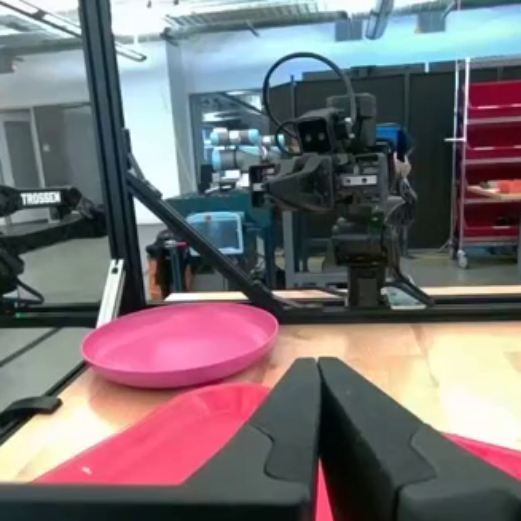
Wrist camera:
1. Side of the red tray at (153, 454) with respect to the end effector: left or right?
[A] right
[B] left
B
2. Along the tool's pointing axis, how far past the tip is the red tray at (153, 454)?
[A] 17.0 cm
[B] 25.0 cm
[C] 11.6 cm
B
